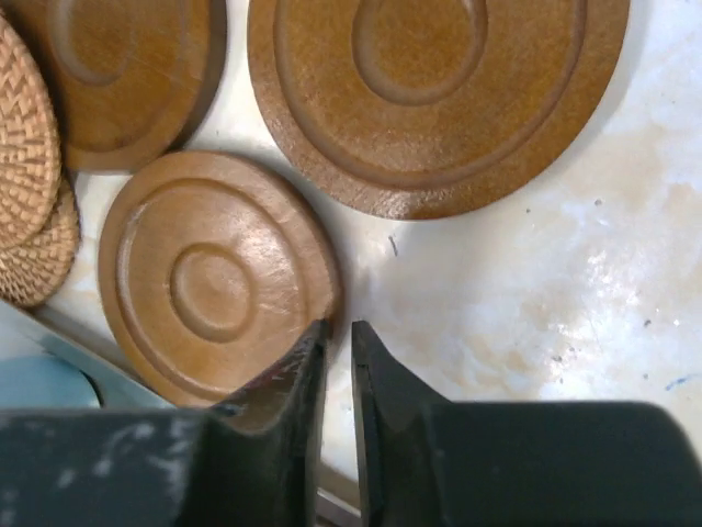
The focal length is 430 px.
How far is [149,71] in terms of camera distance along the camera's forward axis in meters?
0.156

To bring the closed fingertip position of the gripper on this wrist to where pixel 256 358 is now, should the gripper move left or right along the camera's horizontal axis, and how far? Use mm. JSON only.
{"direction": "left", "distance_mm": 34}

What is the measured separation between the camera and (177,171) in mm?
161

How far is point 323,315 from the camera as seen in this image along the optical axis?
15.6 centimetres

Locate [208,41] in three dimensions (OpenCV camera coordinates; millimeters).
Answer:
(-49, -78, 147)

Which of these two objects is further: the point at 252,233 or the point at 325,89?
the point at 252,233

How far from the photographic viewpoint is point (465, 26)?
0.405ft

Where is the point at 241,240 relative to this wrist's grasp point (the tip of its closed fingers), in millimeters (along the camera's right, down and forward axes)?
(-37, -30, 11)

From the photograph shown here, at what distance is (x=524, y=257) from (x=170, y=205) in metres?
0.131

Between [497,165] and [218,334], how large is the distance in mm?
122

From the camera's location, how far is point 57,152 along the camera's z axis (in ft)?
0.562

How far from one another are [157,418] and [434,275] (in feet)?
0.411

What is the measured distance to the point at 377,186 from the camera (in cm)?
13.9

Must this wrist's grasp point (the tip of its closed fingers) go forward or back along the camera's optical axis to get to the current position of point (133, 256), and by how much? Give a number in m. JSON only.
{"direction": "forward", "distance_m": 0.029}

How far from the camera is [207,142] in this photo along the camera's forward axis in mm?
166

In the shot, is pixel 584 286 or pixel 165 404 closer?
pixel 584 286

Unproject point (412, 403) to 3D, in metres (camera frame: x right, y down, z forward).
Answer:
(0.011, 0.024, 0.077)

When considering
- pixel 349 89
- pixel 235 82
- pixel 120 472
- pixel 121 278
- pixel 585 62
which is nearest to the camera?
pixel 120 472

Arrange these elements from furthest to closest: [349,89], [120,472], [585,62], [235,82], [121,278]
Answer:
[121,278] → [235,82] → [349,89] → [585,62] → [120,472]

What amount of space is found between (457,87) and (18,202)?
186 mm

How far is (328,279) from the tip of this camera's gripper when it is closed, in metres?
0.017

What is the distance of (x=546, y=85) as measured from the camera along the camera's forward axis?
119 millimetres

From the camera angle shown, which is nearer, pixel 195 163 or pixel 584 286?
pixel 584 286

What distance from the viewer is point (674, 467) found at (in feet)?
0.103

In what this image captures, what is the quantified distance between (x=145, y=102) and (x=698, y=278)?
0.638ft

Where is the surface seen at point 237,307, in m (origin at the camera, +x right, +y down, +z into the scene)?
(-0.044, 0.016, 0.169)

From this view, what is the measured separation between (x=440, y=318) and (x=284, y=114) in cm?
8.8
